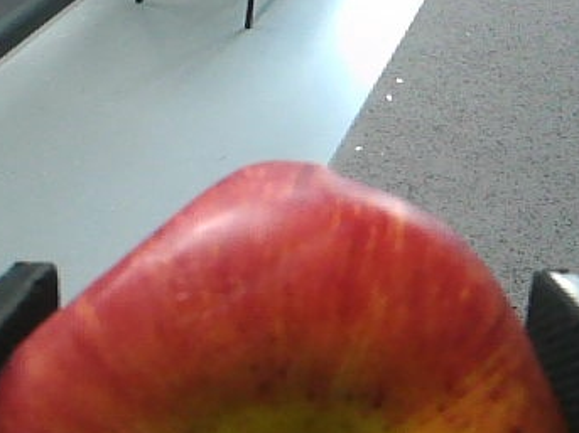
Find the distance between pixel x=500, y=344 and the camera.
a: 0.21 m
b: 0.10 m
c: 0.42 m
b
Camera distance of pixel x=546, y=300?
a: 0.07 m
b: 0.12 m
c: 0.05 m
b
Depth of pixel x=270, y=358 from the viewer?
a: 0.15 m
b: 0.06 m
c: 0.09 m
c
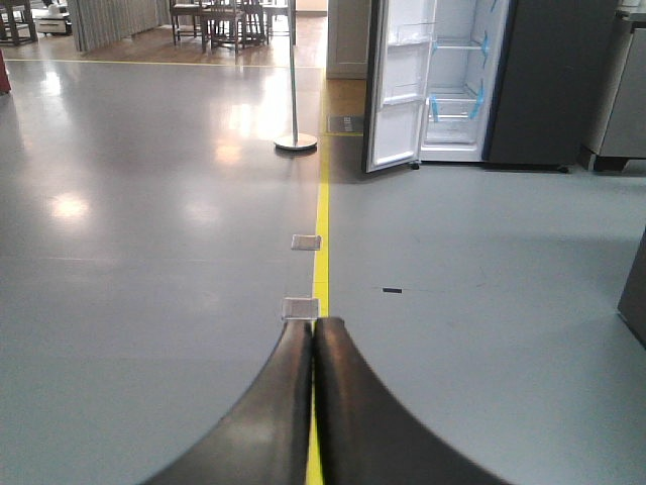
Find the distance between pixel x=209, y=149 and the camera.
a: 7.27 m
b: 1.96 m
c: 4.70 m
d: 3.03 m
d
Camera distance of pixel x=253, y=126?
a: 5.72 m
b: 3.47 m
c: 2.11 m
b
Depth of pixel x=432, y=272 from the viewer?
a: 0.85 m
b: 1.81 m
b
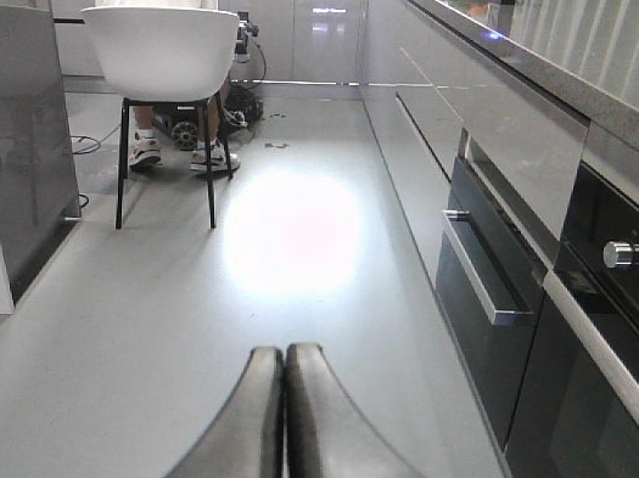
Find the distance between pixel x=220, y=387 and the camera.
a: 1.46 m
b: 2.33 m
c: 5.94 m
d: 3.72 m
a
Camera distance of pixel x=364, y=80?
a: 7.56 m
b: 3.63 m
b
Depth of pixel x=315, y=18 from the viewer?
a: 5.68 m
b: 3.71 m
b
